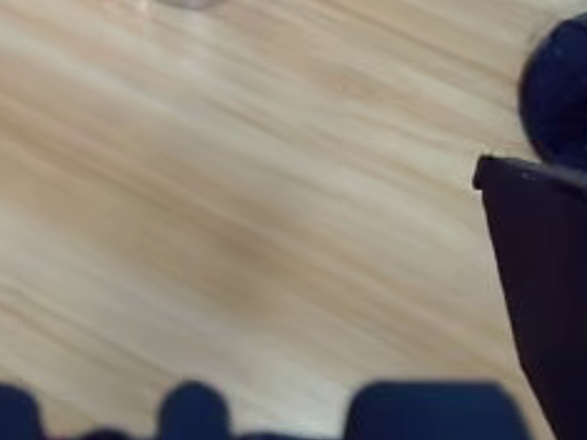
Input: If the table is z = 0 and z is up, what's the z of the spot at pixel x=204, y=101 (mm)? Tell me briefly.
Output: It's 0mm up.
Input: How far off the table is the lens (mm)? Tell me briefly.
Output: It's 378mm up.
